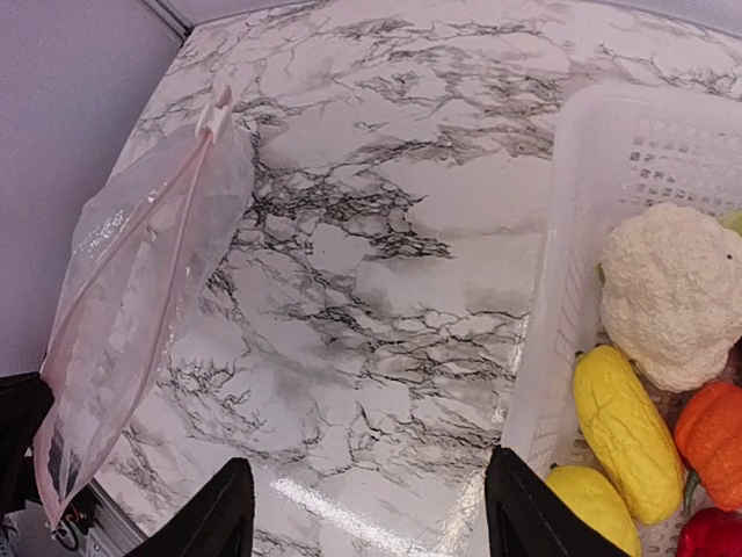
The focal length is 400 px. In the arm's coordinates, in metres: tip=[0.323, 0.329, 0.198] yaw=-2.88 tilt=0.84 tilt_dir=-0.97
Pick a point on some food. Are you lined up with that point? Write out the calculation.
Food: pixel (624, 429)
Spot straight below the gripper: (459, 427)
Gap right in the image ~ 0.103 m
Gap up in the image ~ -0.008 m
Image right, in the arm's axes = (cos(yaw), sin(yaw)) = (cos(-2.88), sin(-2.88)) = (-0.966, -0.259)
Image up, in the arm's axes = (-sin(yaw), cos(yaw)) = (0.259, -0.966)
Move = gap right * image right + gap up * image up = 0.103 * (-0.966, -0.259) + (-0.008) * (0.259, -0.966) = (-0.102, -0.019) m
Goal = tip + move = (0.323, 0.329) + (-0.102, -0.019) = (0.221, 0.310) m
Distance to move = sqrt((-0.102)**2 + (-0.019)**2) = 0.104 m
Lined up (within 0.02 m)? 0.104 >= 0.02, so no
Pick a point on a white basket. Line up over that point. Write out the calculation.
White basket: pixel (634, 147)
Spot straight below the gripper: (459, 427)
Gap right in the image ~ 0.138 m
Gap up in the image ~ 0.153 m
Image right, in the arm's axes = (cos(yaw), sin(yaw)) = (cos(-2.88), sin(-2.88)) = (-0.966, -0.259)
Image up, in the arm's axes = (-sin(yaw), cos(yaw)) = (0.259, -0.966)
Move = gap right * image right + gap up * image up = 0.138 * (-0.966, -0.259) + 0.153 * (0.259, -0.966) = (-0.094, -0.184) m
Goal = tip + move = (0.323, 0.329) + (-0.094, -0.184) = (0.229, 0.145) m
Distance to move = sqrt((-0.094)**2 + (-0.184)**2) = 0.207 m
Lined up before moving (within 0.02 m)? 0.207 >= 0.02, so no
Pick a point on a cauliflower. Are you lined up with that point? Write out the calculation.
Cauliflower: pixel (670, 261)
Spot straight below the gripper: (459, 427)
Gap right in the image ~ 0.136 m
Gap up in the image ~ 0.078 m
Image right, in the arm's axes = (cos(yaw), sin(yaw)) = (cos(-2.88), sin(-2.88)) = (-0.966, -0.259)
Image up, in the arm's axes = (-sin(yaw), cos(yaw)) = (0.259, -0.966)
Move = gap right * image right + gap up * image up = 0.136 * (-0.966, -0.259) + 0.078 * (0.259, -0.966) = (-0.111, -0.111) m
Goal = tip + move = (0.323, 0.329) + (-0.111, -0.111) = (0.212, 0.218) m
Distance to move = sqrt((-0.111)**2 + (-0.111)**2) = 0.157 m
Lined up (within 0.02 m)? 0.157 >= 0.02, so no
